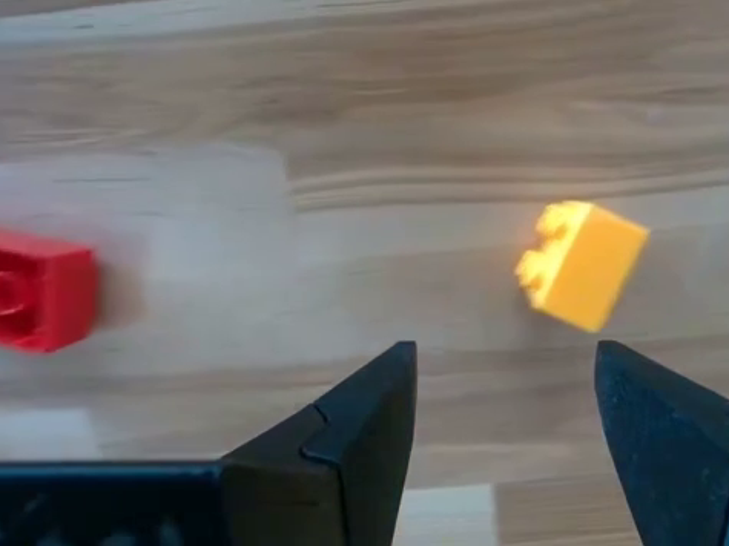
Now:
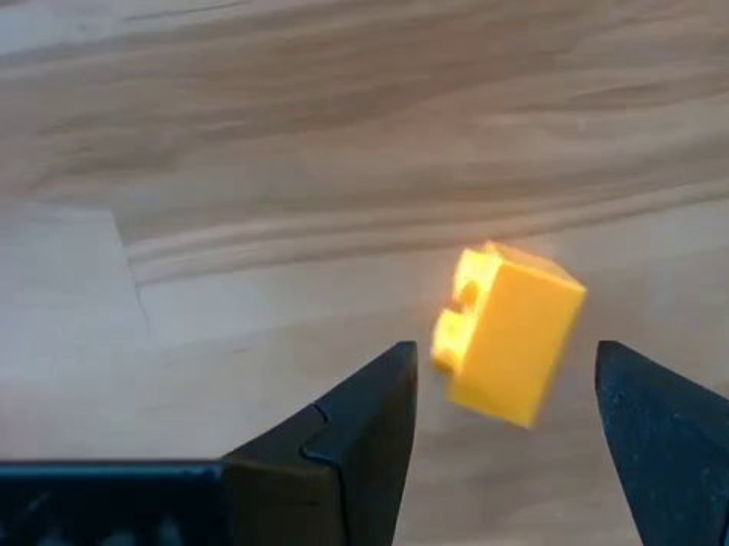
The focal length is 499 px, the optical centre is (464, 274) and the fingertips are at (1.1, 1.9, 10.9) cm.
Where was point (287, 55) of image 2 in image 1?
[433, 42]
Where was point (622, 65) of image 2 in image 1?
[688, 70]
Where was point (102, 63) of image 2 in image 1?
[294, 37]
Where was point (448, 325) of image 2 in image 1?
[532, 261]
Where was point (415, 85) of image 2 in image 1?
[528, 73]
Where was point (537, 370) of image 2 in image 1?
[602, 297]
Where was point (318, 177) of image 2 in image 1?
[445, 138]
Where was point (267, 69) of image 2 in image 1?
[417, 52]
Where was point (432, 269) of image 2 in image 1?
[523, 217]
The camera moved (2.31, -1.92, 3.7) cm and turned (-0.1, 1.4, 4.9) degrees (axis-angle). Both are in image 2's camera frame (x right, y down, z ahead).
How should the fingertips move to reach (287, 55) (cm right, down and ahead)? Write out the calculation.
In image 1: (433, 42)
Lens distortion: small
Without the rotation = (433, 42) rotated by (0.1, -1.4, -4.9) degrees = (401, 44)
Shift in x = 401 − 287 = 114 px
Pixels from centre = 401 − 464 = -63 px
Depth = (focal length × move right − pixels from centre × move ahead) / shift = (499 × 2.31 − (-63) × 3.7) / 114 = (1152.69 − (-233.1)) / 114 = 1385.79 / 114 = 12.2 cm
Right of the camera = (x − centre x) × depth / focal length = (287 − 464) × 12.2 / 499 = -4.3 cm
Down from the camera = (y − centre y) × depth / focal length = (55 − 274) × 12.2 / 499 = -5.4 cm
Offset = (right, down, depth) − fingertips = (-4.3, -5.4, 12.2) − (1.1, 1.9, 10.9) = (-5.4, -7.3, 1.3) cm
Is that point where the fingertips would close? no
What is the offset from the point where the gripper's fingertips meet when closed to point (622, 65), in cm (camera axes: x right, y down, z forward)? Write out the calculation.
In image 1: (688, 70)
Lens distortion: small
Without the rotation = (688, 70) rotated by (0.1, -1.4, -4.9) degrees = (656, 53)
Shift in x = 656 − 622 = 34 px
Pixels from centre = 656 − 464 = 192 px
Depth = (focal length × move right − pixels from centre × move ahead) / shift = (499 × 2.31 − 192 × 3.7) / 34 = (1152.69 − 710.4) / 34 = 442.29 / 34 = 13.0 cm
Right of the camera = (x − centre x) × depth / focal length = (622 − 464) × 13.0 / 499 = 4.1 cm
Down from the camera = (y − centre y) × depth / focal length = (65 − 274) × 13.0 / 499 = -5.4 cm
Offset = (right, down, depth) − fingertips = (4.1, -5.4, 13.0) − (1.1, 1.9, 10.9) = (3.0, -7.3, 2.1) cm
Is that point where the fingertips would close? no
